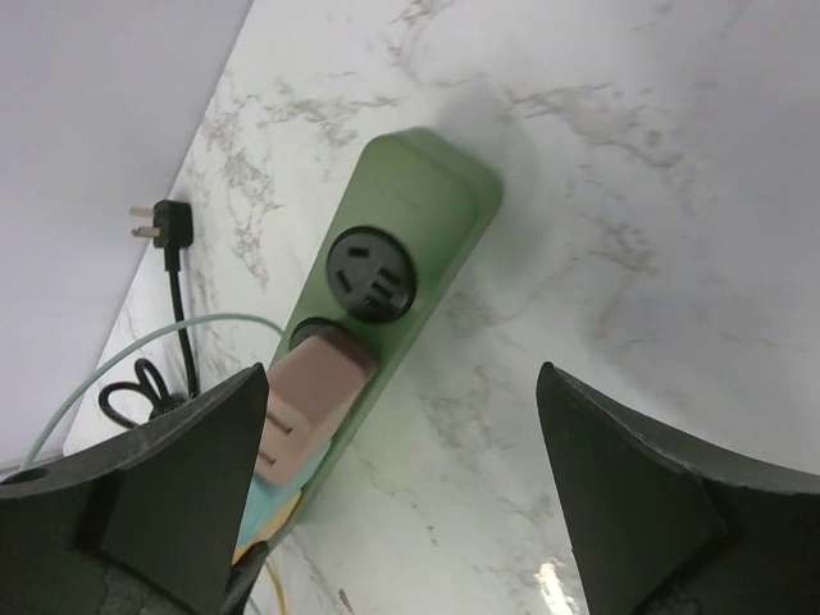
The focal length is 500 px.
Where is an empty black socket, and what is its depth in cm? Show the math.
Position in the image: (372, 272)
Endpoints: (335, 240), (406, 311)
Size in the image = √((406 − 335)² + (311 − 240)²) = 100 px
Actual size ≈ 3.6 cm
Depth = focal length × actual size / size in the image = 500 × 3.6 / 100 = 18.0 cm
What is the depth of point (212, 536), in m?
0.108
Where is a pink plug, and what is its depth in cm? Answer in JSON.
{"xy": [314, 391], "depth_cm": 17.1}
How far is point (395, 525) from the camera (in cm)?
24.0
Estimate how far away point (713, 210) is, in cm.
13.4
